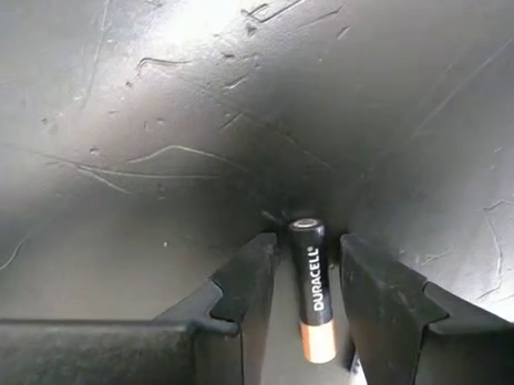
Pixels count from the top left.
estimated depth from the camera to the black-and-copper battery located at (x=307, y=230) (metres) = 0.104
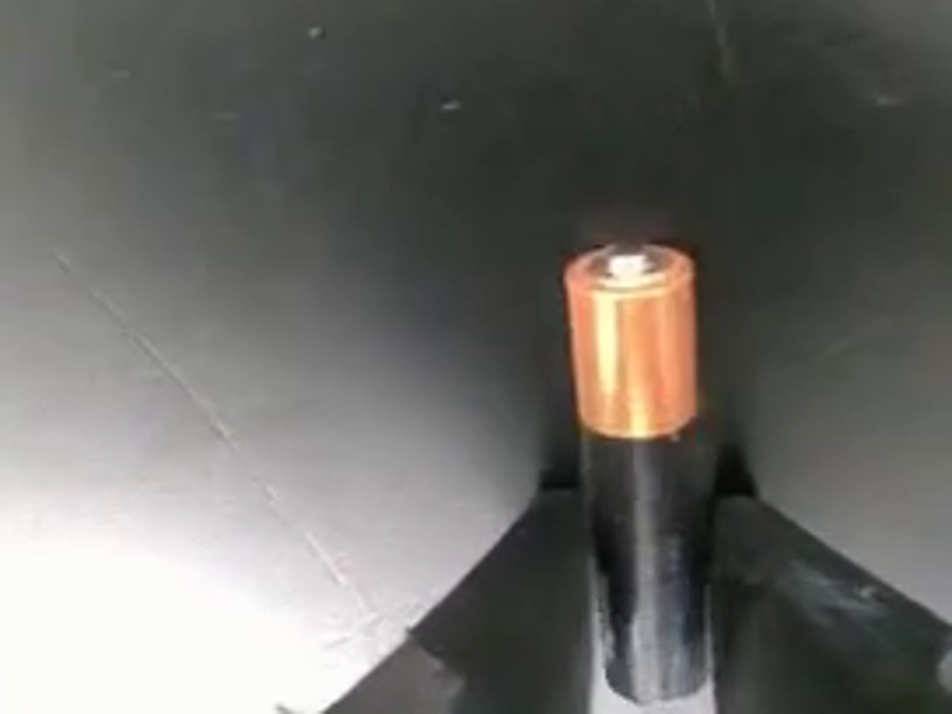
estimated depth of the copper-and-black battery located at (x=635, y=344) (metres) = 0.093
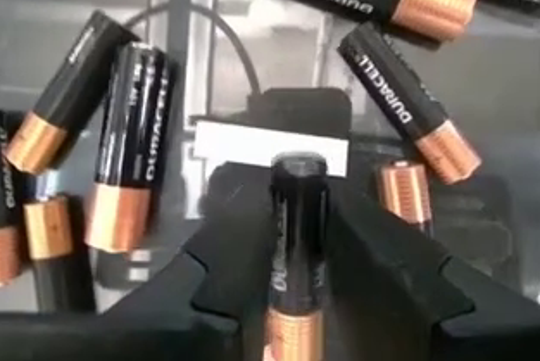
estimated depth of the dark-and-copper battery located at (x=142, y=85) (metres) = 0.132
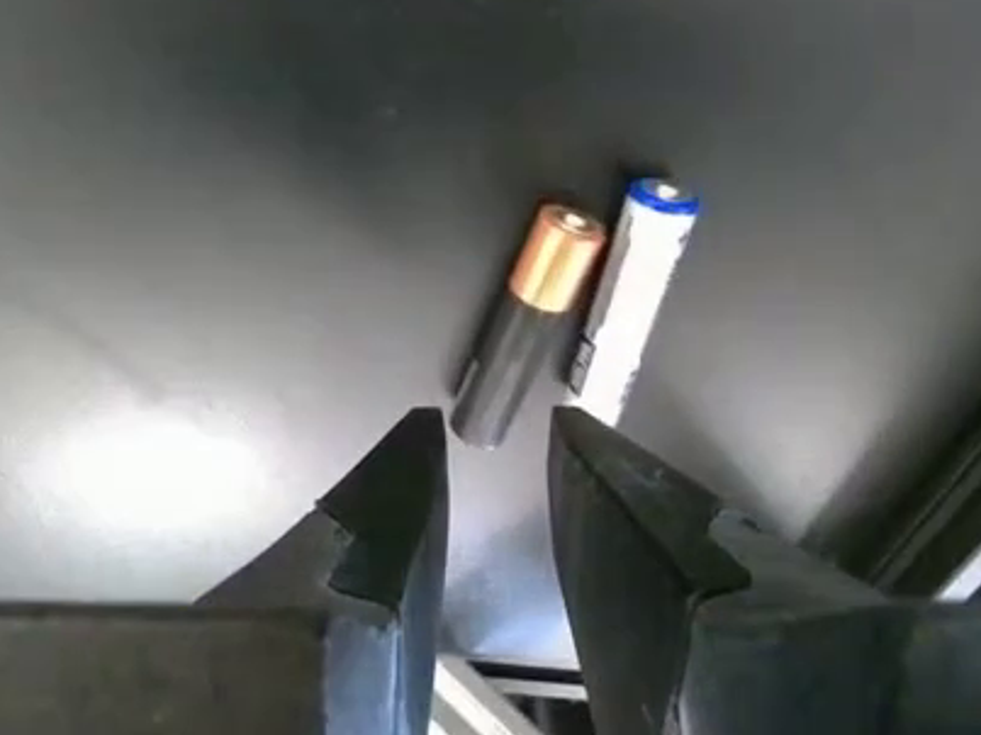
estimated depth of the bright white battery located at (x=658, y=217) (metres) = 0.109
